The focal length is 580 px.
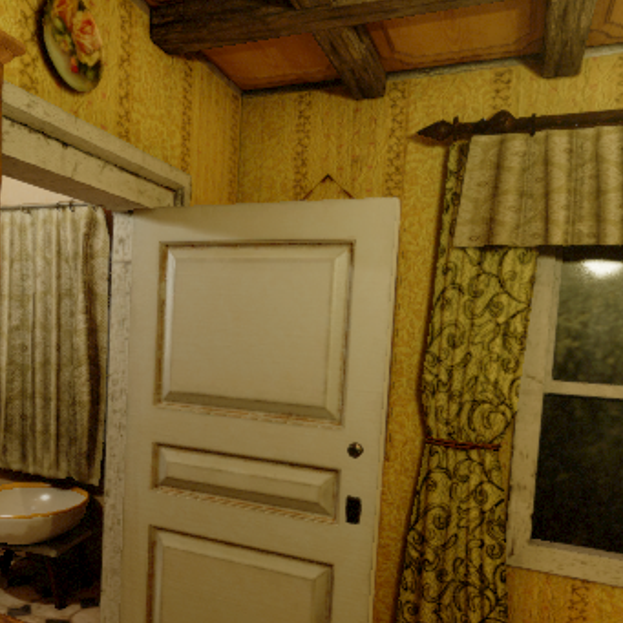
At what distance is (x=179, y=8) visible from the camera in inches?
96.1

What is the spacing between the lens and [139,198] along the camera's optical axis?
237 cm

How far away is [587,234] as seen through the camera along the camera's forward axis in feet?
8.48

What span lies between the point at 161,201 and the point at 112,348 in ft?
2.21

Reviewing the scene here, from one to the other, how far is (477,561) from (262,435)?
4.06ft

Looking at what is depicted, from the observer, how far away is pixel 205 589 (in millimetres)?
2294

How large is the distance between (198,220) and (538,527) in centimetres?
212

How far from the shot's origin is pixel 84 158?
6.75 ft

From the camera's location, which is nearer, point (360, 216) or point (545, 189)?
point (360, 216)

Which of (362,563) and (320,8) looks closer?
(362,563)

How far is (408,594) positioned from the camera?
9.11 ft

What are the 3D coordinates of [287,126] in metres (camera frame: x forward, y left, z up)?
(3.22, 0.14, 0.96)

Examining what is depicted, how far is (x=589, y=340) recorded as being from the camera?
9.19 feet

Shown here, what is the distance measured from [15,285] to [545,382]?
3.12 meters

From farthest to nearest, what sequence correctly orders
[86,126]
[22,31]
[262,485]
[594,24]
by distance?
[594,24] > [262,485] > [86,126] > [22,31]

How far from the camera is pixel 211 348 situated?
234 centimetres

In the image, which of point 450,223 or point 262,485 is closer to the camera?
point 262,485

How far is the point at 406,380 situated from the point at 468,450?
442 mm

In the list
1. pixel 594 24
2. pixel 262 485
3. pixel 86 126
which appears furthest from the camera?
pixel 594 24

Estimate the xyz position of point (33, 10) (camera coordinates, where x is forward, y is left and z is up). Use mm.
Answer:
(1877, 883, 942)

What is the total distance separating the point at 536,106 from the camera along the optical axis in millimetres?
2845

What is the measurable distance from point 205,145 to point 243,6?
0.74 meters

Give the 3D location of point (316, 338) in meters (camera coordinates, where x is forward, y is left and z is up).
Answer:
(2.20, -0.01, -0.11)
